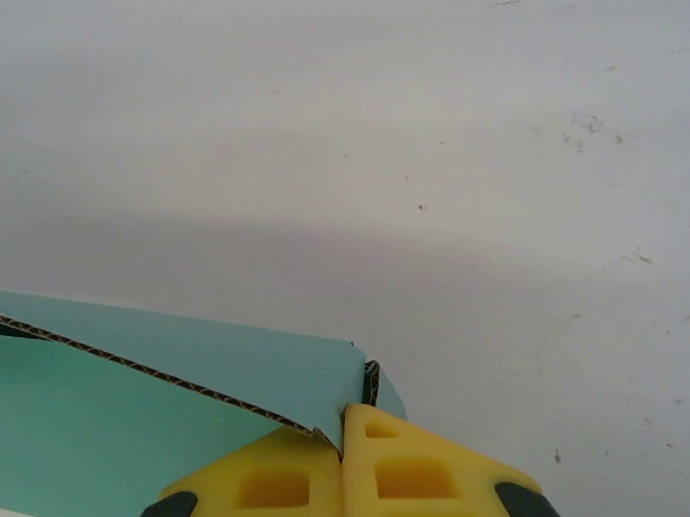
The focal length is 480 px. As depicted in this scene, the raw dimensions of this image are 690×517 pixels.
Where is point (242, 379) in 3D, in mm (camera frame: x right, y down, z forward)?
(-19, 22, 87)

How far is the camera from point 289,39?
32.7 centimetres

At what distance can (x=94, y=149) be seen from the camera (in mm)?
308

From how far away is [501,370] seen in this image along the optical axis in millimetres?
199

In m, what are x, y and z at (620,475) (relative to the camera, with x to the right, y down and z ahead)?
(0.100, 0.079, 0.175)

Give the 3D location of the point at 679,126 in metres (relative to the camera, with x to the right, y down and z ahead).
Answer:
(0.168, -0.066, 0.241)

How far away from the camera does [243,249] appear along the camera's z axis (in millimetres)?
250

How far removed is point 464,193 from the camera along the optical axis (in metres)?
0.243

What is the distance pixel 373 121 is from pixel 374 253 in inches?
3.46

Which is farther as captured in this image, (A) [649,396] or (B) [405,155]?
(B) [405,155]

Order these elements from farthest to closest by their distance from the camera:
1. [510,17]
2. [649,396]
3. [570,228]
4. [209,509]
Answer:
[510,17] > [570,228] > [649,396] > [209,509]

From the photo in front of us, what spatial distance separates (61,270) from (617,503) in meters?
0.287

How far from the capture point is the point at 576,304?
0.207 metres

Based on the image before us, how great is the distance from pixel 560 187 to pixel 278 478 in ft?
0.696

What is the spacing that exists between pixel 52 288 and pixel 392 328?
19.1 cm

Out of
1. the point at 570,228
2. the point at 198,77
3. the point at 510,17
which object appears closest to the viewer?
the point at 570,228

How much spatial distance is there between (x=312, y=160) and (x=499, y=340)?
5.54 inches

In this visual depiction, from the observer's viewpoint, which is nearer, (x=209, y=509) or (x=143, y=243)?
(x=209, y=509)

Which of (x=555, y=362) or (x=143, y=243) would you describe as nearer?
(x=555, y=362)

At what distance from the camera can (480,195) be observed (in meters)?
0.241

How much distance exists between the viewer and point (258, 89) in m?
0.309

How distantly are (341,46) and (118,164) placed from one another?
16.5 cm

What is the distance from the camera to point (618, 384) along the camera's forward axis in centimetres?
18.9
